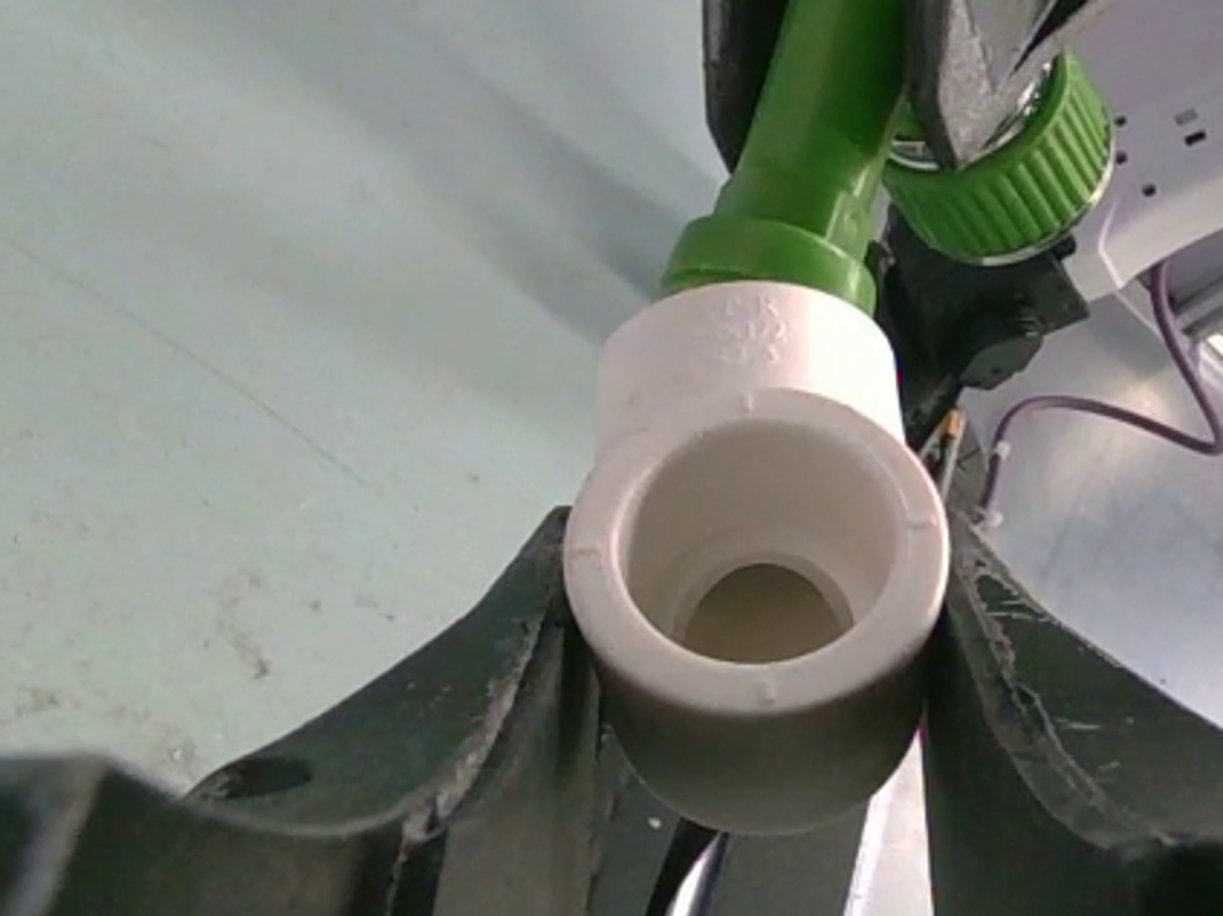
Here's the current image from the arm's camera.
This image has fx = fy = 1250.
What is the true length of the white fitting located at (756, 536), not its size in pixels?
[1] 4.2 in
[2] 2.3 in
2
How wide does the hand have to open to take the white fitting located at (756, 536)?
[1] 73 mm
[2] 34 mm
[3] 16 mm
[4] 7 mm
2
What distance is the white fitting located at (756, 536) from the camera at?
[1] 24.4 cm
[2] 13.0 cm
2
